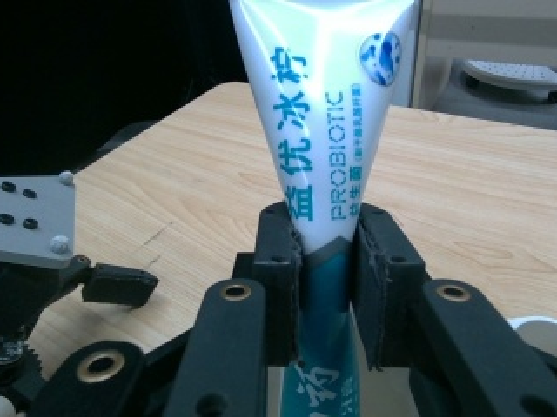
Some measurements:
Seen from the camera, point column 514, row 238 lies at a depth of twenty-six centimetres.
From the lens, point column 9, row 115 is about one hundred nineteen centimetres away.
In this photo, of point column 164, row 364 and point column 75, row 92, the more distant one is point column 75, row 92.
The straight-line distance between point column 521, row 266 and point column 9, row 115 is one hundred forty-one centimetres.
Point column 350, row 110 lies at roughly eight centimetres from the camera.
